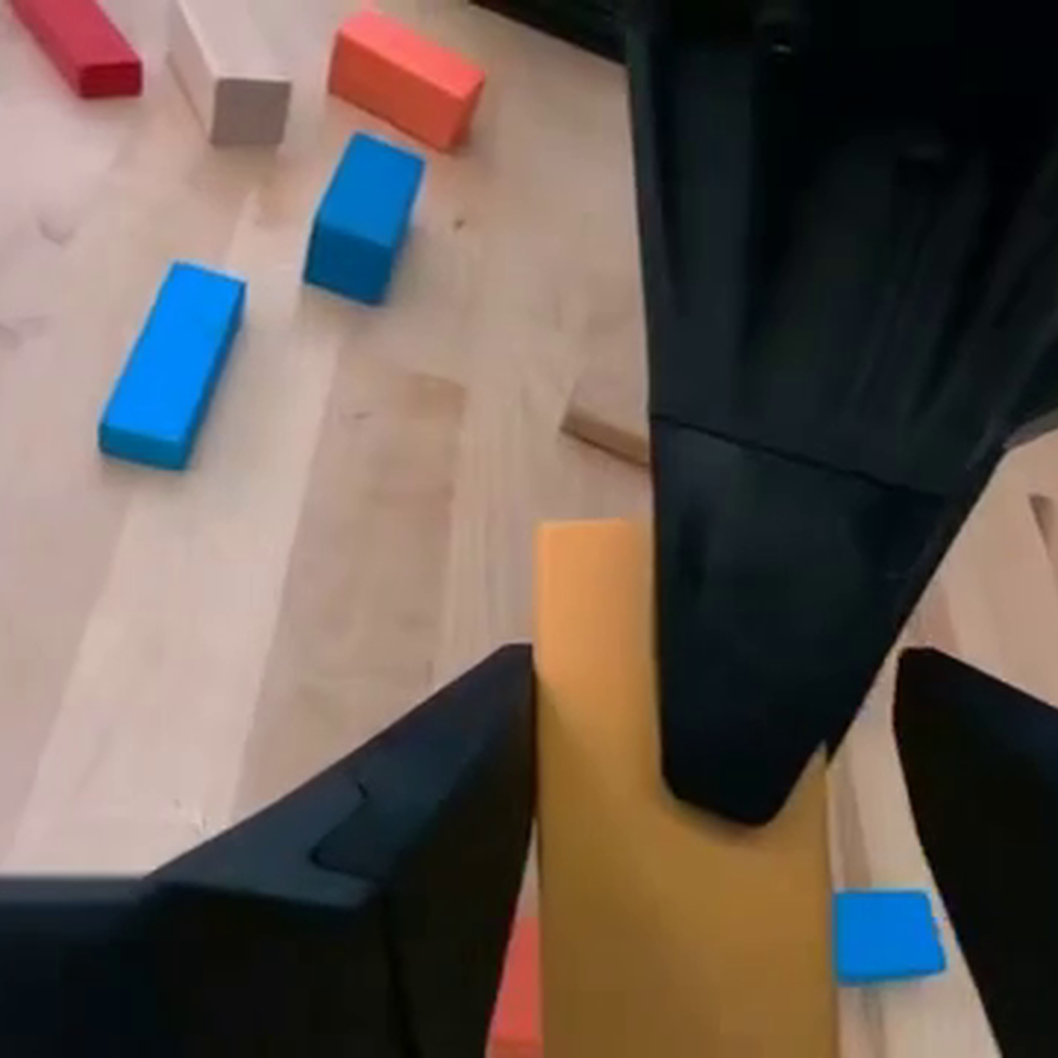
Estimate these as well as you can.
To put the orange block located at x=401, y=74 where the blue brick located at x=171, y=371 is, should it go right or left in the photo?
Left.
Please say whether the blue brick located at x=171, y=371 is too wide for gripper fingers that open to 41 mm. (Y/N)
N.
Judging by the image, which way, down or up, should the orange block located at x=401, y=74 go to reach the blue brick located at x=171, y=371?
Down.
